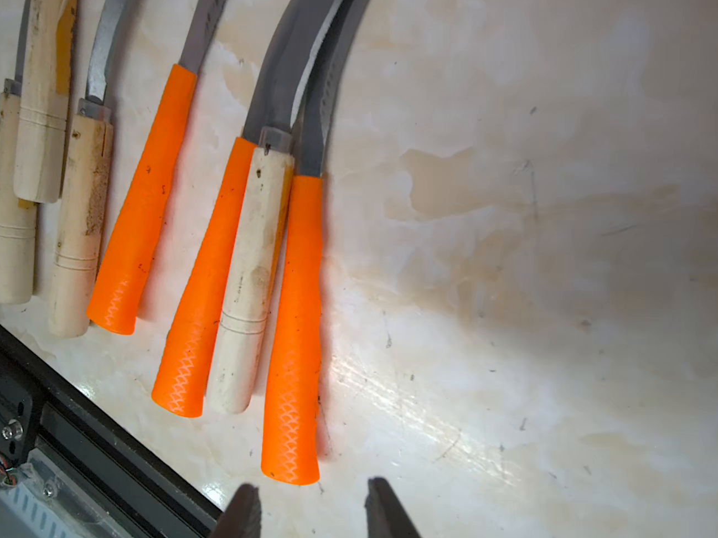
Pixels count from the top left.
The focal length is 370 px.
(1) Suppose the neighbour orange handle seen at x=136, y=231 gets carried past the end orange-handled sickle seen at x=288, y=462 to its far side. Would it go left or right across the image?
Solution: right
(2) Panning a tight window horizontally from the neighbour orange handle toward the end orange-handled sickle: is that a pan to the right or left?
Solution: right
(3) With scissors working up from the picture's bottom, which of the curved grey metal blade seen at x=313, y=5 or the neighbour orange handle do they reach first?
Solution: the neighbour orange handle
(4) If the photo were read like a map with north at the top, which of the end orange-handled sickle or the curved grey metal blade would be further north?
Solution: the curved grey metal blade
(5) If y coordinates were measured upward from the bottom edge of the photo, which of the end orange-handled sickle or the neighbour orange handle would have the smaller y?
Solution: the end orange-handled sickle
